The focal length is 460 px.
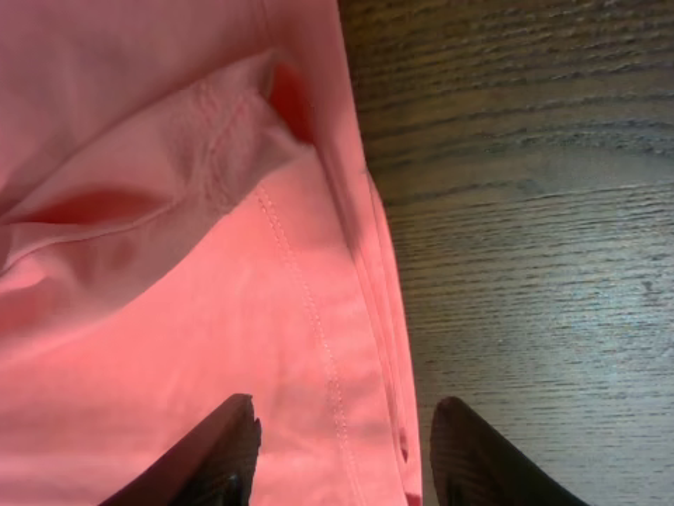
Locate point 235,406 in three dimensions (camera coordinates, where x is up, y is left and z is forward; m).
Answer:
(-0.029, 0.019, 0.085)

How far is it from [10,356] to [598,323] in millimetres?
199

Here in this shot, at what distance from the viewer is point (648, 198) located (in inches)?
4.49

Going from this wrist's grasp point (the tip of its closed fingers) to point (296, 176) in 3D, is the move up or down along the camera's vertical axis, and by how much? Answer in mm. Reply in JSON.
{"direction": "up", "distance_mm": 55}

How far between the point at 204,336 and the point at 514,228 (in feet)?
0.338

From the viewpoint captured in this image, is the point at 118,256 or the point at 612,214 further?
the point at 118,256

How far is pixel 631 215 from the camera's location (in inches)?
4.58

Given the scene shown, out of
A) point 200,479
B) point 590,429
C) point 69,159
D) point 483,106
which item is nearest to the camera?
point 200,479

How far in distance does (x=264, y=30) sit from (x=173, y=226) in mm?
60

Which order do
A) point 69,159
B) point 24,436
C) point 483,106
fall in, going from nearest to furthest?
point 483,106
point 69,159
point 24,436

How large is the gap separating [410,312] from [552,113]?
6.7 cm

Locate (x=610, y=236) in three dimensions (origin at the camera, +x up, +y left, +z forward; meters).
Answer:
(0.004, -0.073, 0.120)

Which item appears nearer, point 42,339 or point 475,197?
point 475,197

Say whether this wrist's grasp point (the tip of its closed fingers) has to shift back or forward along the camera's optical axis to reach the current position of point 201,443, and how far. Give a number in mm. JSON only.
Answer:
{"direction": "back", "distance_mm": 25}

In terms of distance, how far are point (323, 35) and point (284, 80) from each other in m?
0.014

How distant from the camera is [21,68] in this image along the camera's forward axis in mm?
121

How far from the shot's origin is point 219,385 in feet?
0.528

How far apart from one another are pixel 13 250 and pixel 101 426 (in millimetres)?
80

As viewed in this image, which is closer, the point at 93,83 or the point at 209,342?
the point at 93,83

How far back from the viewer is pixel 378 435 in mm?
160

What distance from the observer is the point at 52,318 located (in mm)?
154

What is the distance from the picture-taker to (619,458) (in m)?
0.156

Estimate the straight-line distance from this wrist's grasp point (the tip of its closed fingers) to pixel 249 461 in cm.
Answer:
2.1

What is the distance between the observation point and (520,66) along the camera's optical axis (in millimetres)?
104

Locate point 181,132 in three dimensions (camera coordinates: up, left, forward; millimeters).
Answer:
(32, 41, 121)

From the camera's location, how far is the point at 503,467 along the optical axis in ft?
0.205

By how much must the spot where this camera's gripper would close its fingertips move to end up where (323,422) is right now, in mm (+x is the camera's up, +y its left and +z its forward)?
(-25, 6, 66)
